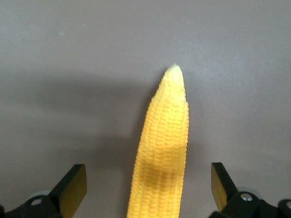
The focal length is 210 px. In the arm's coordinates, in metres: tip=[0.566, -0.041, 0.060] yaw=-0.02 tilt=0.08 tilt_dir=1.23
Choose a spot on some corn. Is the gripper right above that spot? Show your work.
Corn: pixel (163, 137)
Where the gripper would land: (149, 160)
Error right in the picture ≈ 0.012 m
Error up in the picture ≈ 0.019 m
Picture right, in the arm's axes = (cos(yaw), sin(yaw)) = (cos(-0.02), sin(-0.02)) = (1.000, -0.020)
Picture up, in the arm's axes = (-sin(yaw), cos(yaw)) = (0.020, 1.000)
Move = error right × picture right + error up × picture up = 0.012 × (1.000, -0.020) + 0.019 × (0.020, 1.000) = (0.012, 0.019) m
Goal = tip + move = (0.566, -0.041) + (0.012, 0.019) = (0.578, -0.022) m
Length of the move = √(0.012² + 0.019²) = 0.022 m
Lined up (within 0.02 m)? 0.022 ≥ 0.02, so no
